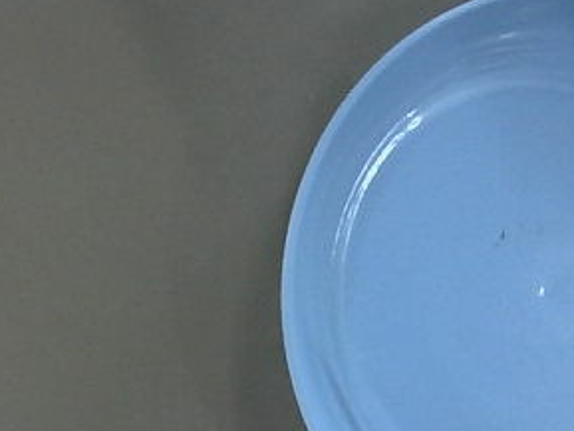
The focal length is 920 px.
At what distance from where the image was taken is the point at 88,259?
0.910 feet

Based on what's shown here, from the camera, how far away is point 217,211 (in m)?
0.290

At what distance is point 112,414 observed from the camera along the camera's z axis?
27.7cm

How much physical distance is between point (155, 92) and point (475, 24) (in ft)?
0.342

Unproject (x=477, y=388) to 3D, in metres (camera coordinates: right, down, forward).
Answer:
(0.061, 0.056, 0.307)

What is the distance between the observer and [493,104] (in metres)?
0.311

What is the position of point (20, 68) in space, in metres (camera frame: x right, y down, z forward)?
(-0.081, -0.045, 0.275)

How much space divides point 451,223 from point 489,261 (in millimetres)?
18

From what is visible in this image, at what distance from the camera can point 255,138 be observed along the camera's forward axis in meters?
0.295

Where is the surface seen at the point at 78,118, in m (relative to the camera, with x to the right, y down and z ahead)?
(-0.064, -0.030, 0.279)

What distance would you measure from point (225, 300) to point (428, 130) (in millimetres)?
86

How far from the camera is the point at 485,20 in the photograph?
0.993 feet

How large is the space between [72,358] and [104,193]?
0.051m

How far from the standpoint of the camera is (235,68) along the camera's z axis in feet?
0.965

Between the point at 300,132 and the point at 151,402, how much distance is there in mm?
98

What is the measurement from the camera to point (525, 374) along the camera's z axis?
312mm

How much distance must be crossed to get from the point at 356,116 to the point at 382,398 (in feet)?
0.292

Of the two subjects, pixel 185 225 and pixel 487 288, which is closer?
pixel 185 225

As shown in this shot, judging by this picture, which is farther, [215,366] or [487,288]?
[487,288]

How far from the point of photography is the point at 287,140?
0.978 feet
